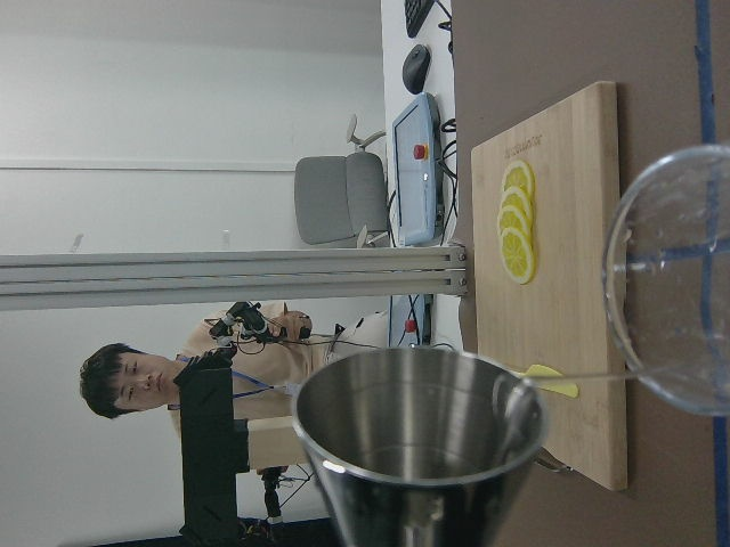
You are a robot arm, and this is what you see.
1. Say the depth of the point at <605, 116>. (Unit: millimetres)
419mm.
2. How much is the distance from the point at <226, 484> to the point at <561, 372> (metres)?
0.992m.
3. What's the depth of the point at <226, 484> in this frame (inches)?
48.8in.
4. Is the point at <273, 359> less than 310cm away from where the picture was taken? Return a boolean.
True
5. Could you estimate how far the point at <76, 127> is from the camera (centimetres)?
241.2cm.
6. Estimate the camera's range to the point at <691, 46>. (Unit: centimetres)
35.3cm.
